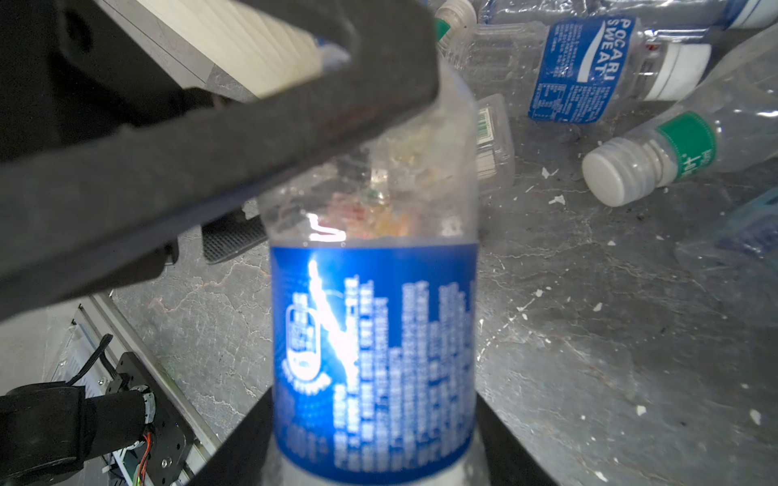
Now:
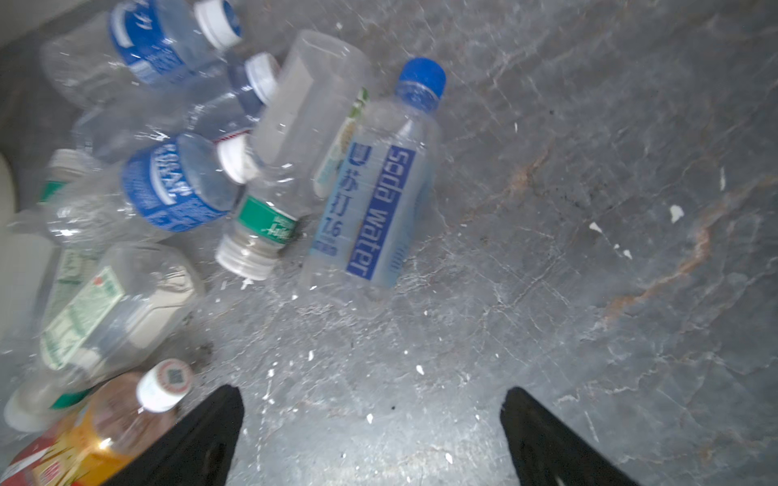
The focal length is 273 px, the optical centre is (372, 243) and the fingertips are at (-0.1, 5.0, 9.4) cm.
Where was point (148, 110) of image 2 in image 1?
out of view
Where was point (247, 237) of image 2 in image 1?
[659, 153]
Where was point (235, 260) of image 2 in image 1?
[624, 167]
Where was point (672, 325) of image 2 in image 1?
out of view
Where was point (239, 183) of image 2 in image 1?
[652, 98]
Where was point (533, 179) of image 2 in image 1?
out of view
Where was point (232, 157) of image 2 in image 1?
[679, 65]
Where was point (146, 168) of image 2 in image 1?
[589, 34]
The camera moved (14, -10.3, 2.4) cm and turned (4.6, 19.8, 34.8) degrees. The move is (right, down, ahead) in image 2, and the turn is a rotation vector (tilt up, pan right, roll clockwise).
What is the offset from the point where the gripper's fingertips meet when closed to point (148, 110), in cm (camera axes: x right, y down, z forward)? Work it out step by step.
Match in image 1: out of view, so can't triangulate
Depth by eye ≈ 21.4 cm
Right of the camera ≈ -17.6 cm
Down from the camera ≈ -9.8 cm
Offset = (right, down, depth) - fingertips = (-17.6, -9.8, 21.4) - (-0.1, 5.0, 9.4) = (-17.5, -14.8, 12.0) cm
Between the fingers? no
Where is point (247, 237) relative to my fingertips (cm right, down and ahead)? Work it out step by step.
Match in image 1: (659, 153)
Lens distortion: small
Without the rotation = (659, 153) rotated by (-4.6, -19.8, -34.8) degrees = (440, 101)
Disparity in x = 440 - 247 = 193 px
Pixels from centre = 440 - 372 = 68 px
Depth = (focal length * move right - pixels from centre * move ahead) / disparity = (273 * 14 - 68 * 2.4) / 193 = (3822 - 163.2) / 193 = 3658.8 / 193 = 19.0 cm
Right of the camera = (x - centre x) * depth / focal length = (247 - 372) * 19.0 / 273 = -8.7 cm
Down from the camera = (y - centre y) * depth / focal length = (237 - 243) * 19.0 / 273 = -0.4 cm
Offset = (right, down, depth) - fingertips = (-8.7, -0.4, 19.0) - (-0.1, 5.0, 9.4) = (-8.6, -5.4, 9.6) cm
Between the fingers? no
